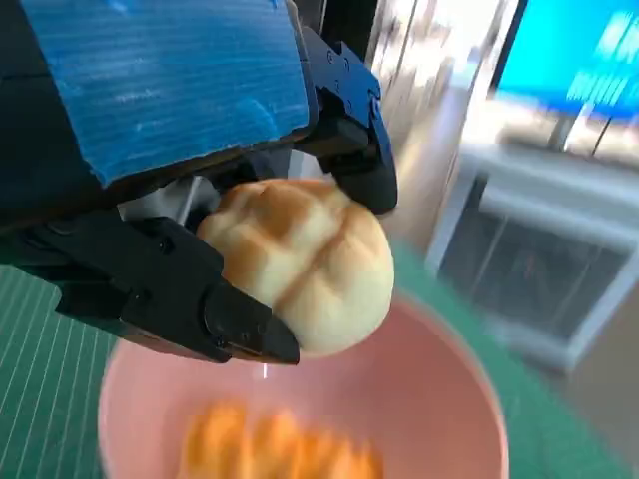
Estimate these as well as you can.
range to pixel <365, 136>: 12.4 cm
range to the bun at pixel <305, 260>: 11.4 cm
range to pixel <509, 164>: 92.8 cm
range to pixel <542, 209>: 95.4 cm
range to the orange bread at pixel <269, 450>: 18.7 cm
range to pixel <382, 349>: 26.3 cm
